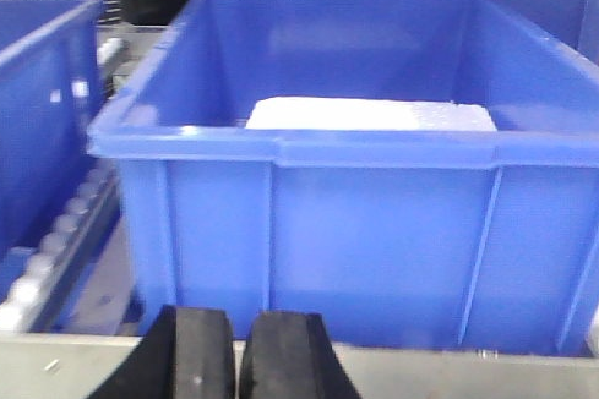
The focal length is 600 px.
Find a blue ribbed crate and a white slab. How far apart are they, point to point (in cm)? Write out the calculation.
Blue ribbed crate: at (359, 233), depth ≈ 39.3 cm
White slab: at (372, 114), depth ≈ 61.7 cm
Offset across the image ≈ 13.3 cm
Depth offset = 61.7 - 39.3 = 22.4 cm
Straight-line distance = √(offset across the image² + depth offset²) = √(13.3² + 22.4²) = 26.1 cm
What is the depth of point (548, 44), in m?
0.511
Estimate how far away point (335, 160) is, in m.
0.353
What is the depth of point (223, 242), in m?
0.413
